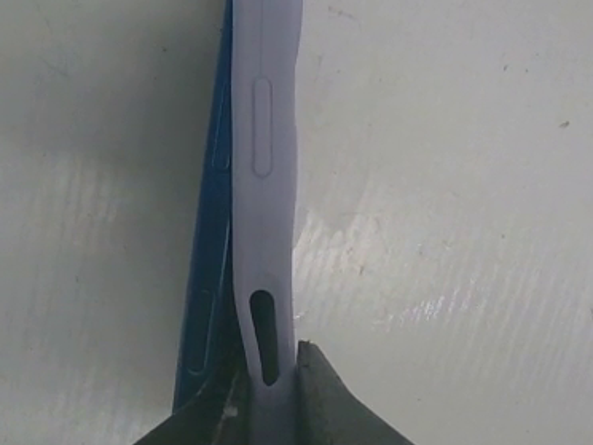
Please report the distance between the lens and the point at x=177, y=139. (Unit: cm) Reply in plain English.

The point at x=177, y=139 sits 18.9 centimeters from the camera.

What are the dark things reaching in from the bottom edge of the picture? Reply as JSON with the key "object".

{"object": "gripper fingers"}

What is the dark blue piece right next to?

The dark blue piece is next to a pale lavender-grey strip with a slot cut through it.

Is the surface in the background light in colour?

Yes, the background surface is a pale off-white.

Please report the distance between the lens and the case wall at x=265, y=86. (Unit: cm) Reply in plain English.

The range from the camera to the case wall at x=265, y=86 is 11.8 centimeters.

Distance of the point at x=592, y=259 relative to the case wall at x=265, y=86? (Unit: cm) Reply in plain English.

The distance from the case wall at x=265, y=86 to the point at x=592, y=259 is 15.8 centimeters.

